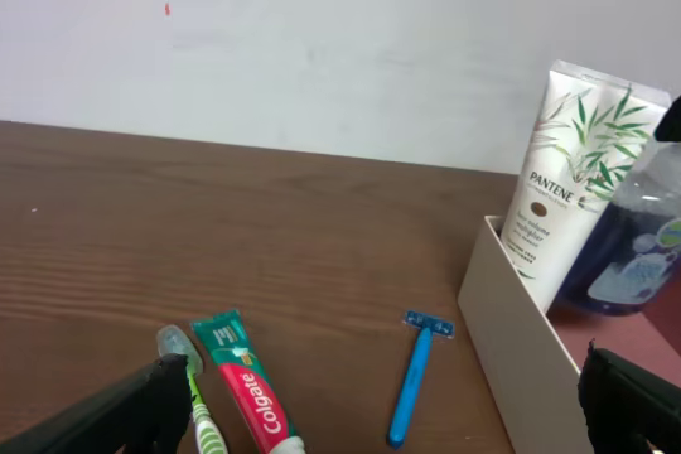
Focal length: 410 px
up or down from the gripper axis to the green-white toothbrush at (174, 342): Down.
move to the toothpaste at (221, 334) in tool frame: Left: 0.109 m, down: 0.120 m, forward: 0.152 m.
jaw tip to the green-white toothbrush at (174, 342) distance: 0.214 m.
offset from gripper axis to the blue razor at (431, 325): Right: 0.044 m, down: 0.146 m.
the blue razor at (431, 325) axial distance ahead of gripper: 0.194 m.
